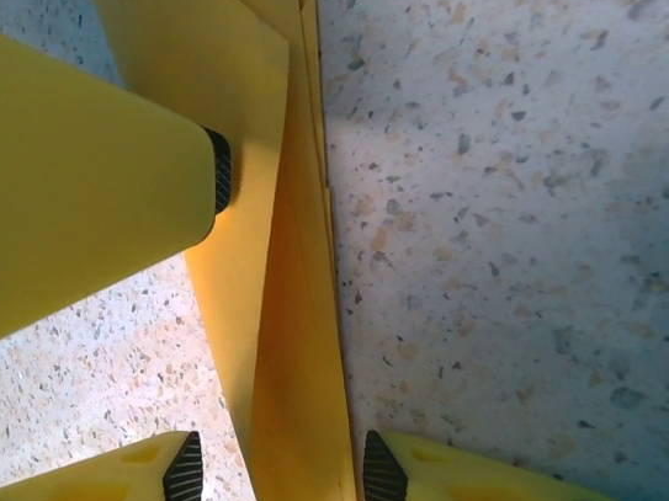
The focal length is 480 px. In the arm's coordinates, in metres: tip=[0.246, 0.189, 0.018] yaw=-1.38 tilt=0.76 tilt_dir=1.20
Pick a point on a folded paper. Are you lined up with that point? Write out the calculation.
Folded paper: at (275, 284)
Going straight down, the gripper lands at: (310, 439)
Gap right in the picture ~ -0.009 m
Gap up in the picture ~ 0.032 m
Picture right, in the arm's axes = (cos(yaw), sin(yaw)) = (cos(-1.38), sin(-1.38)) = (0.190, -0.982)
Picture up, in the arm's axes = (-sin(yaw), cos(yaw)) = (0.982, 0.190)
Move = gap right * picture right + gap up * picture up = -0.009 * (0.190, -0.982) + 0.032 * (0.982, 0.190) = (0.030, 0.015) m
New position = tip + move = (0.246, 0.189) + (0.030, 0.015) = (0.276, 0.204) m
Distance to move = sqrt(0.030**2 + 0.015**2) = 0.034 m
Lined up (within 0.02 m)? 0.034 >= 0.02, so no
